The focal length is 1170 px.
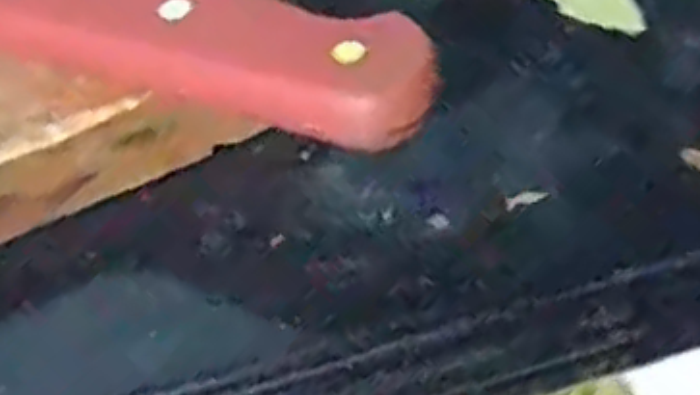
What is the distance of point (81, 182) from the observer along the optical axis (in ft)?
0.886

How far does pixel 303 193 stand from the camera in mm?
292

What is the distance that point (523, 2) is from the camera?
0.322 meters

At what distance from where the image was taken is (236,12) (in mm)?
255

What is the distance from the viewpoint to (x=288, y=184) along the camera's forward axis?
292 mm

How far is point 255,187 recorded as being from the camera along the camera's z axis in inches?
11.50

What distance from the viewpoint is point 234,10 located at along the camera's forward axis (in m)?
0.255

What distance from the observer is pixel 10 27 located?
26.6 centimetres
